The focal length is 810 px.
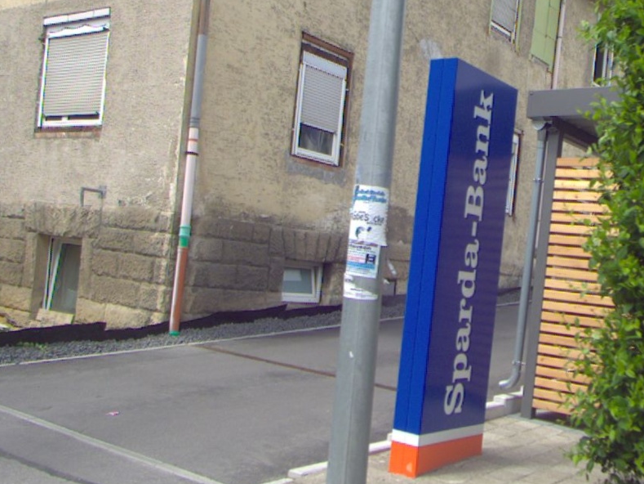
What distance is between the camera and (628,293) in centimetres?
387

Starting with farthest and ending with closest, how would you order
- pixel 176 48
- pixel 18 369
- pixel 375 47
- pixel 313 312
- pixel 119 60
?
1. pixel 313 312
2. pixel 119 60
3. pixel 176 48
4. pixel 18 369
5. pixel 375 47

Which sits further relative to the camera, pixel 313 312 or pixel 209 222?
pixel 313 312

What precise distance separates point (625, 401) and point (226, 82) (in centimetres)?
759

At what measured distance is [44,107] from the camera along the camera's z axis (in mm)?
12040

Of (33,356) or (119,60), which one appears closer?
(33,356)

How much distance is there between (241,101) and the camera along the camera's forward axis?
10597 mm

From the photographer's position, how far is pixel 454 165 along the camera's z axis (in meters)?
4.93

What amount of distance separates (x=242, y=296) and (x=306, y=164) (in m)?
2.08

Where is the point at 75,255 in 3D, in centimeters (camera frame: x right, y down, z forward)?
(-354, 20, 1220)

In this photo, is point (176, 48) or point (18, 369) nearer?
point (18, 369)

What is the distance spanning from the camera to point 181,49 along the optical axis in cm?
1008

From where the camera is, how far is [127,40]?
10.8 metres

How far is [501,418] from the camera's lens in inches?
261

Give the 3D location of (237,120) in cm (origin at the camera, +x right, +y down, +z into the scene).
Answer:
(-104, -149, 1057)

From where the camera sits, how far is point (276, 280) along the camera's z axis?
1122 centimetres

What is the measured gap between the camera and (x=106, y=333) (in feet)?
30.3

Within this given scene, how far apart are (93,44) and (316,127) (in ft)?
10.3

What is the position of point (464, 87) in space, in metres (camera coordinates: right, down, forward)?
(0.90, -0.93, 4.98)

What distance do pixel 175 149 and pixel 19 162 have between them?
3489 mm

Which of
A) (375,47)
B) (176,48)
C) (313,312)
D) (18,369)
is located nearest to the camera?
(375,47)

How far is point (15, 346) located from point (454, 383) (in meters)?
5.18

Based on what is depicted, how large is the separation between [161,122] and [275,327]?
2930mm
